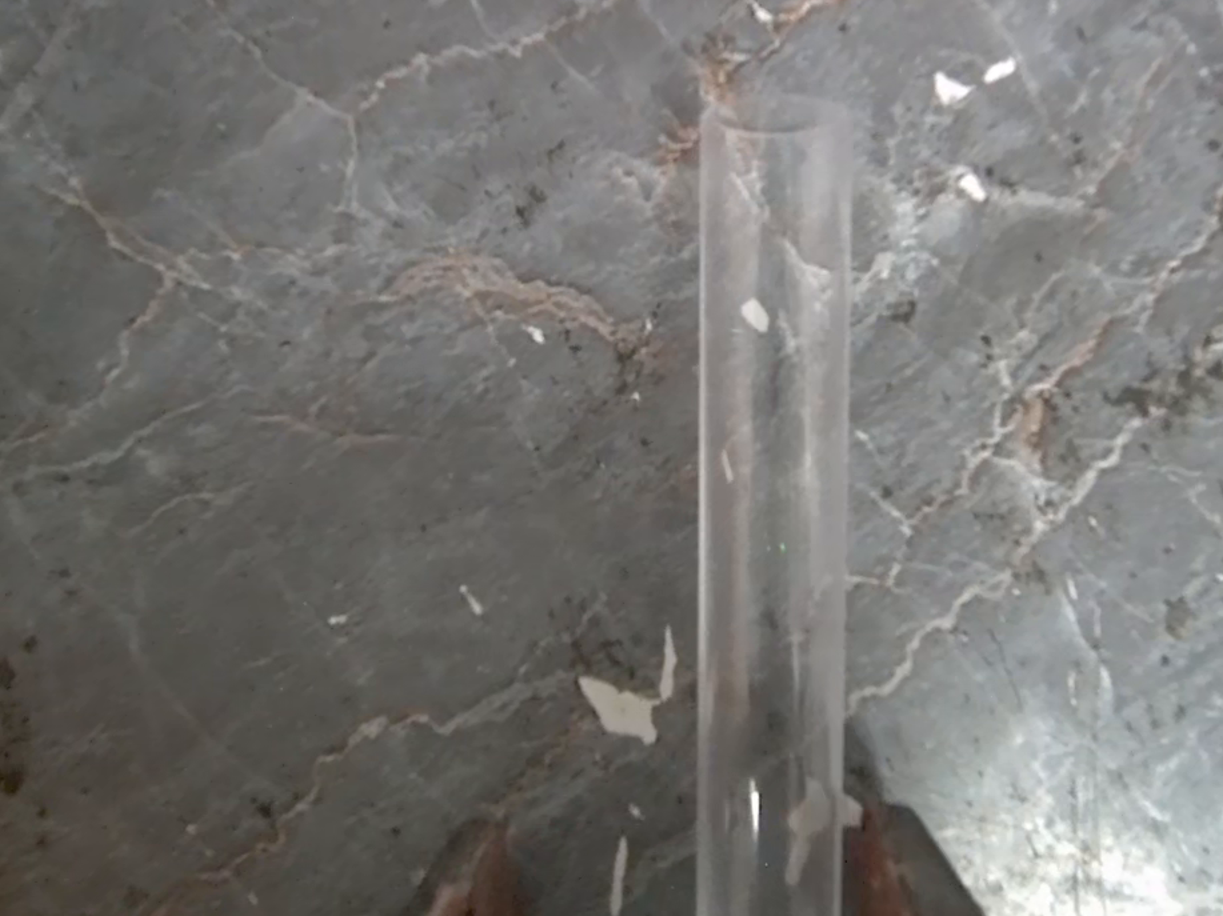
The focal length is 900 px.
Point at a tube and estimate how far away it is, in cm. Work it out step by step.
Pixel: (776, 146)
Edges: (698, 650), (843, 653)
Span in the image = sqrt((843 - 698)**2 + (653 - 650)**2) = 145 px
Physical span ~ 1.6 cm
Distance from the camera = focal length * physical span / span in the image = 900 * 1.6 / 145 = 9.9 cm
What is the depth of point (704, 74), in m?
0.098
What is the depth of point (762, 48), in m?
0.098
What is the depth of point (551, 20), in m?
0.098
